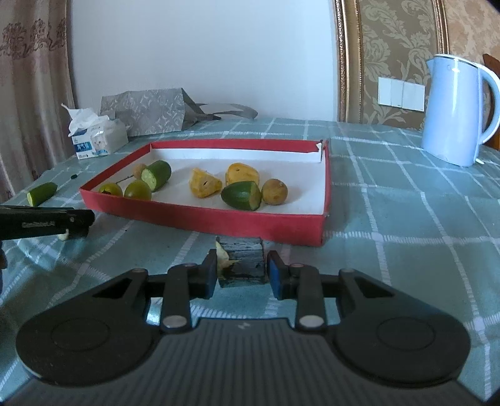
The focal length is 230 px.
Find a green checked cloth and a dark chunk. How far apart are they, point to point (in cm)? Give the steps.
Green checked cloth: at (422, 234), depth ≈ 19.1 cm
Dark chunk: at (243, 250), depth ≈ 12.9 cm
Offset in the image plane ≈ 18.9 cm
Depth offset = 19.1 - 12.9 = 6.2 cm
Total distance = √(offset in the image plane² + depth offset²) = √(18.9² + 6.2²) = 19.9 cm
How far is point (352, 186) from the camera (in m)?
0.285
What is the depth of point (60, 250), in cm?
20.8
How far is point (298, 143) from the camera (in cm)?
34.1
